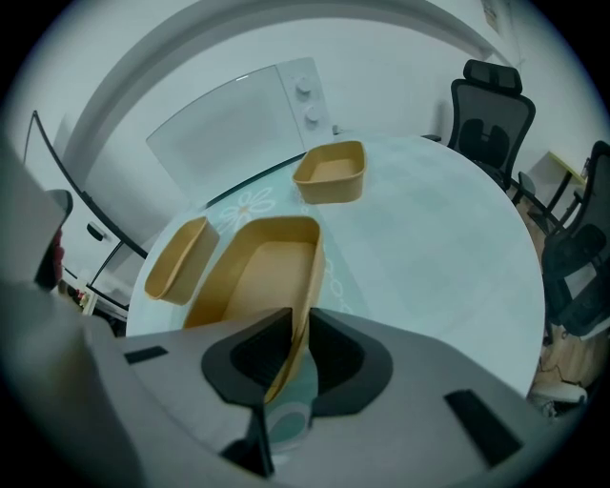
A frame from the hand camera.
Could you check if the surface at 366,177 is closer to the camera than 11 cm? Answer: no
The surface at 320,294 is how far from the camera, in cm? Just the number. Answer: 13.6
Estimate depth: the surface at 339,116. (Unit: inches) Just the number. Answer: 23.2
